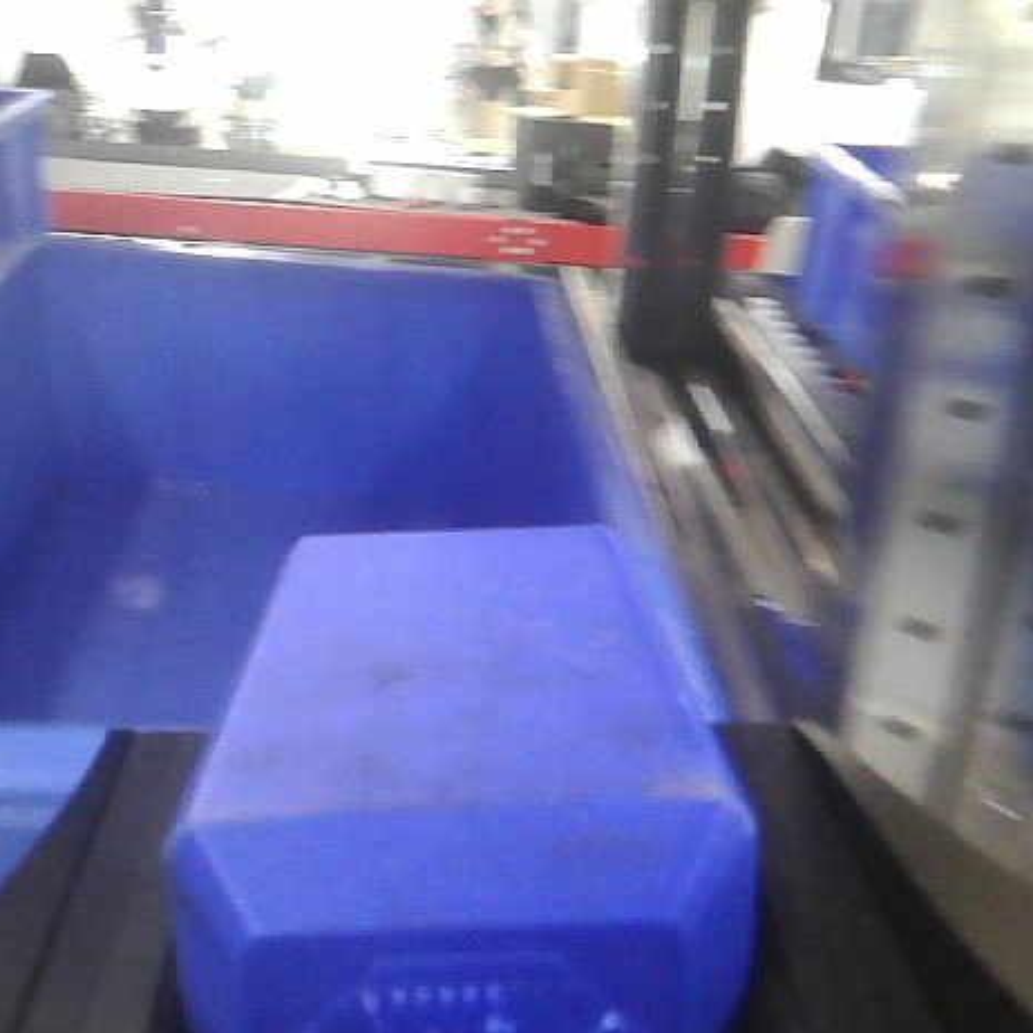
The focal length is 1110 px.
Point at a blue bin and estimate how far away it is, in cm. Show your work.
Pixel: (466, 839)
Edges: (191, 799), (743, 799)
Span in pixels = 743 - 191 = 552 px
True span ~ 3.7 cm
Distance from the camera = focal length * true span / span in pixels = 1110 * 3.7 / 552 = 7.4 cm
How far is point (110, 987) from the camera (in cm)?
7.7
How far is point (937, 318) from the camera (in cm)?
43.5
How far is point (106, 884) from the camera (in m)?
0.09
